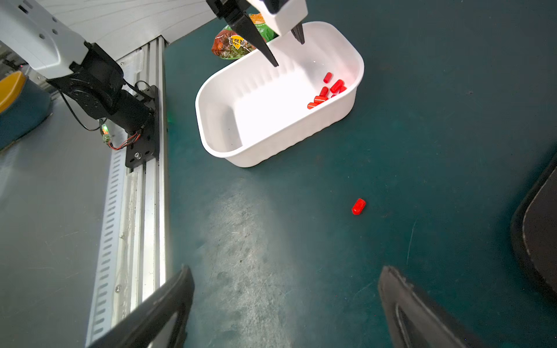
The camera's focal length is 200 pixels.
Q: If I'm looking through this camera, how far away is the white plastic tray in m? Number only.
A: 0.377
